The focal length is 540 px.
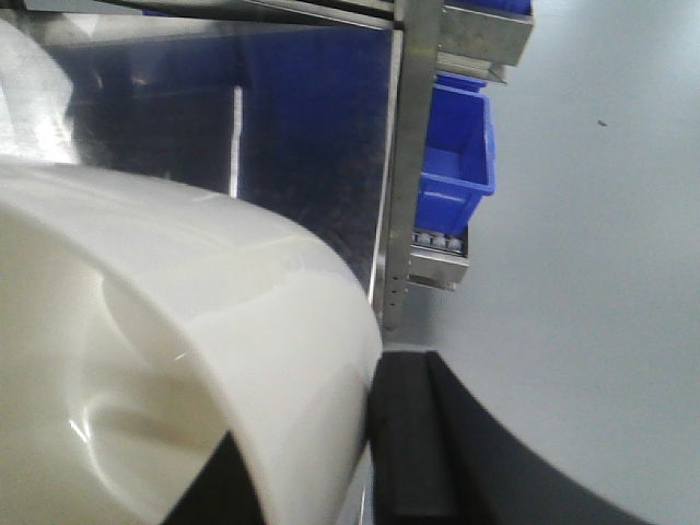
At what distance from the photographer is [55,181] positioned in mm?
99

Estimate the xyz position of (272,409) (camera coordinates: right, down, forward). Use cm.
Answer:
(-1.1, 2.5, 8.1)

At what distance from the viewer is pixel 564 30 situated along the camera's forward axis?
2.113 metres

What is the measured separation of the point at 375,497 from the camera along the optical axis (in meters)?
0.086

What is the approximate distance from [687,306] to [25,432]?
1448mm

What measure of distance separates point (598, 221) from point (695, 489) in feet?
2.264

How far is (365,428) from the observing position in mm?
108

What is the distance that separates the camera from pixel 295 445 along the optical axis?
0.083 m

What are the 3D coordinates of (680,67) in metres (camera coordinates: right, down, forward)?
(1.176, -0.629, 1.927)

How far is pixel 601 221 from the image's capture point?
1472mm

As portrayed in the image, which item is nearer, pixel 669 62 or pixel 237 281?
pixel 237 281

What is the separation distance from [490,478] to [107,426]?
0.126 m

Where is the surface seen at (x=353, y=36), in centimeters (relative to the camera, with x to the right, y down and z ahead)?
(0.6, -24.9, 64.8)

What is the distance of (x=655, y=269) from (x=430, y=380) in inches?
57.65

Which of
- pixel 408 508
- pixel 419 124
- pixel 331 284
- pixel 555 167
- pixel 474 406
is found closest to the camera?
pixel 408 508

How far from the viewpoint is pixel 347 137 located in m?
0.508

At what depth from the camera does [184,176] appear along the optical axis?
49.8cm

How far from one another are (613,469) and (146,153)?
3.375ft

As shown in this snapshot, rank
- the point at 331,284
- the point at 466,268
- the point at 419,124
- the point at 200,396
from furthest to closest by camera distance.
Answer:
the point at 466,268
the point at 419,124
the point at 200,396
the point at 331,284

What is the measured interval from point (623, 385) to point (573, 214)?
19.80 inches

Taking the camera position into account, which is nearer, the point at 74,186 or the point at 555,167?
the point at 74,186

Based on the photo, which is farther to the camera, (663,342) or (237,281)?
(663,342)

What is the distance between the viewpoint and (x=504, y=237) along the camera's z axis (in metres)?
1.450
